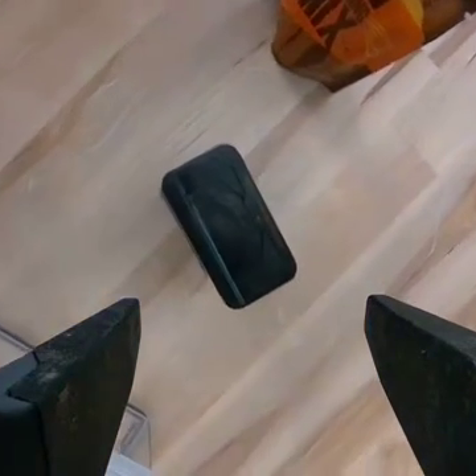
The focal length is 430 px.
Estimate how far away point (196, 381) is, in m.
0.25
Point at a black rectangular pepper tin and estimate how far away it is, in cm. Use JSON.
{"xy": [230, 225], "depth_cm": 15.9}
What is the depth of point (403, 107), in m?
0.25
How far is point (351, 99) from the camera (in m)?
0.24
